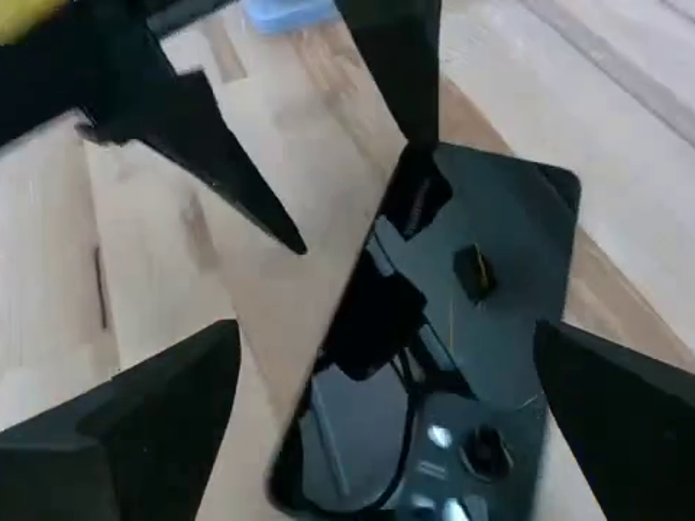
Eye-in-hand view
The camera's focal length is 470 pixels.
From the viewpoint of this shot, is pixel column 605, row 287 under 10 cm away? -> no
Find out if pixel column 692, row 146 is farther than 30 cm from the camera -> no
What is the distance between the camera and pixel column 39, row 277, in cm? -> About 18.0 cm.
